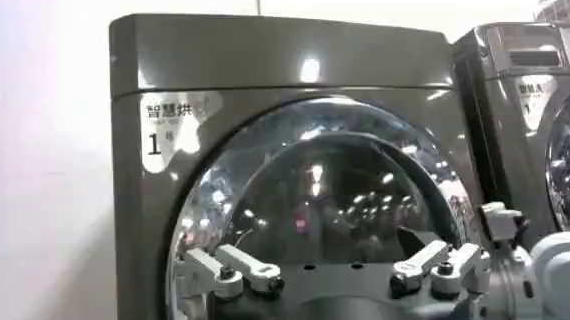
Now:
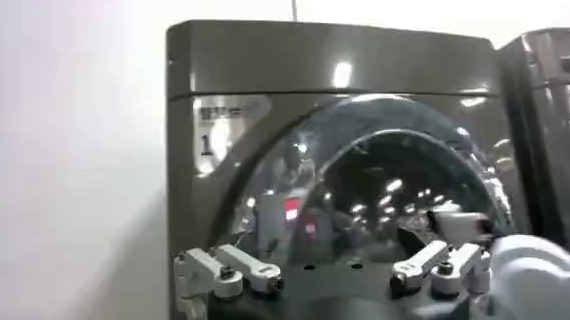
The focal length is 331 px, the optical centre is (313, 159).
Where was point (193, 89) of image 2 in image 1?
[140, 86]
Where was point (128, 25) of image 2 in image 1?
[79, 19]
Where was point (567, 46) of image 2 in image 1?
[516, 39]
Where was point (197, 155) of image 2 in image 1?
[145, 155]
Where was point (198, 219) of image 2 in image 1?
[148, 221]
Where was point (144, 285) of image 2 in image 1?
[106, 291]
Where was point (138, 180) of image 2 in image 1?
[96, 182]
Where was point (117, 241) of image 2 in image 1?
[75, 247]
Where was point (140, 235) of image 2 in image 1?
[100, 240]
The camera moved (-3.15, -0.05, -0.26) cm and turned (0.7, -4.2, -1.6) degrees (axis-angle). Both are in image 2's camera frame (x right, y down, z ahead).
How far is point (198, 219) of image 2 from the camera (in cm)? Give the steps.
In image 1: (148, 221)
Lens distortion: small
Corrected for the turn = (148, 221) rotated by (-0.7, 4.2, 1.6) degrees = (175, 219)
Parallax in x = 175 - 198 = -23 px
Pixels from centre = 175 - 313 = -138 px
Depth = (focal length * move right - pixels from centre * move ahead) / parallax = (331 * (-3.15) - (-138) * (-0.26)) / (-23) = (-1042.65 - 35.88) / (-23) = -1078.53 / (-23) = 46.9 cm
